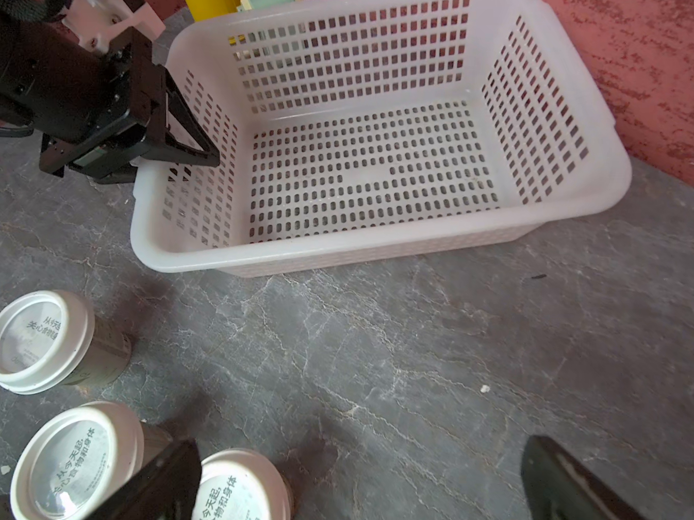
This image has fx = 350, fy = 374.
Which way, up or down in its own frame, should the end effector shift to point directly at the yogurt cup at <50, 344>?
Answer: Down
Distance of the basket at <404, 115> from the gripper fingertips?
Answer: Roughly 0.376 metres
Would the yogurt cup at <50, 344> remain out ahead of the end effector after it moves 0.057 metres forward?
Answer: Yep
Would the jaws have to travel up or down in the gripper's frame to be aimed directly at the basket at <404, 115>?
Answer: Up
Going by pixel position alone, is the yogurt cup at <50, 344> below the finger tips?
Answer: Nope
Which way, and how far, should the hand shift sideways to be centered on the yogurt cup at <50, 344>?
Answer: Left by 0.229 metres
